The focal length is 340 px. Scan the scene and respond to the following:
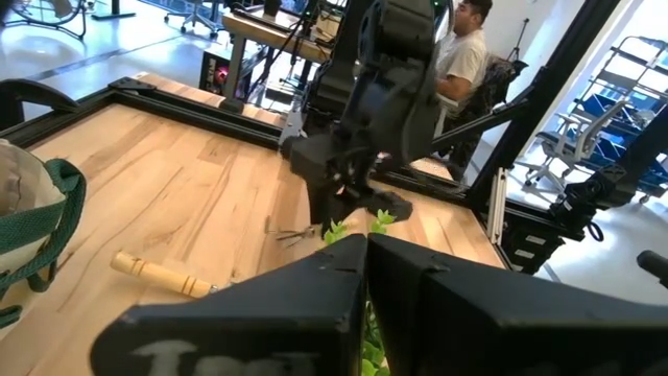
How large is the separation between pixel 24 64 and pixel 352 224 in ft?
10.296

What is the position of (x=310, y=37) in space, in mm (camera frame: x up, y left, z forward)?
(824, 137, 1803)

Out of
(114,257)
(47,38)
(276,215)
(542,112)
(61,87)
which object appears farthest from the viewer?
(47,38)

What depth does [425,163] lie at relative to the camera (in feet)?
2.683

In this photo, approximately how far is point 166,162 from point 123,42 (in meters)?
3.787

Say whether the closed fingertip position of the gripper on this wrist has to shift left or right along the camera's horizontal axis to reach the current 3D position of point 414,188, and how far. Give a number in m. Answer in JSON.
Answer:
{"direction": "right", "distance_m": 0.152}

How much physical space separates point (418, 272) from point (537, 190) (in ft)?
13.562

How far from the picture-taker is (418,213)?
24.78 inches

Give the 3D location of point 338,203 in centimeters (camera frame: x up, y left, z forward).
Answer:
(-1.5, -0.3, 40.9)

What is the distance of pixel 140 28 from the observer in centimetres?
395.2

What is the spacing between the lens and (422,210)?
646mm

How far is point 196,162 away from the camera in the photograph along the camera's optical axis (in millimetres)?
531

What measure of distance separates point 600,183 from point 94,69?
334.1cm

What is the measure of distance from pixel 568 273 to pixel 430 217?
2.493 metres

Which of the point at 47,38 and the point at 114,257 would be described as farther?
the point at 47,38

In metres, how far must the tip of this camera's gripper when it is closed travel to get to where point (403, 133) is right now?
0.249

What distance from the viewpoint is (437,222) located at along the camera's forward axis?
0.623m

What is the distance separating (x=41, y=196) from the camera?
0.216 m

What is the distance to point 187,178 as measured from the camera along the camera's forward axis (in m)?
0.490

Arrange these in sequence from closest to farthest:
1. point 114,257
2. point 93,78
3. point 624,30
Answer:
point 114,257
point 93,78
point 624,30

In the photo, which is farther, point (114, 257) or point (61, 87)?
point (61, 87)

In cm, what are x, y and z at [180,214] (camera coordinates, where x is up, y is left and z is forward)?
(-3.0, 19.7, 42.4)

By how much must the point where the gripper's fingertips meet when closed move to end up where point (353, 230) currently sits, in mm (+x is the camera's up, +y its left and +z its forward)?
(-41, -16, 406)

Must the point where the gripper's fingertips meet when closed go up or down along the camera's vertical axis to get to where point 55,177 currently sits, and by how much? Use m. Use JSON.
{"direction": "up", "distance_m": 0.028}

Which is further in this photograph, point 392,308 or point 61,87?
point 61,87

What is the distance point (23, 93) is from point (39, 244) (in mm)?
409

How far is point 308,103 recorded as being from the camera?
0.630m
